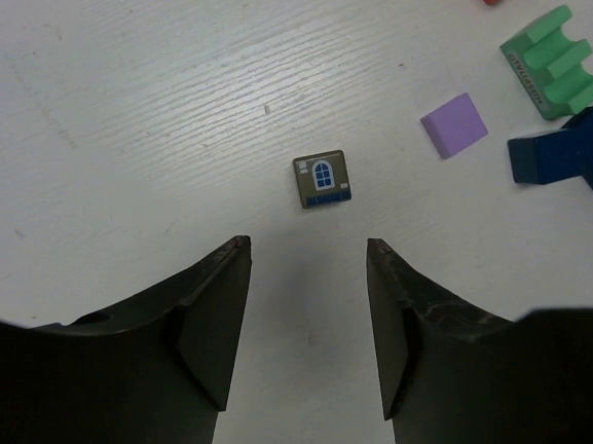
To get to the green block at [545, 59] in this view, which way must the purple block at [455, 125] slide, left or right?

right

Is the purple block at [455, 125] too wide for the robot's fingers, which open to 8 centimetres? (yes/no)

No.

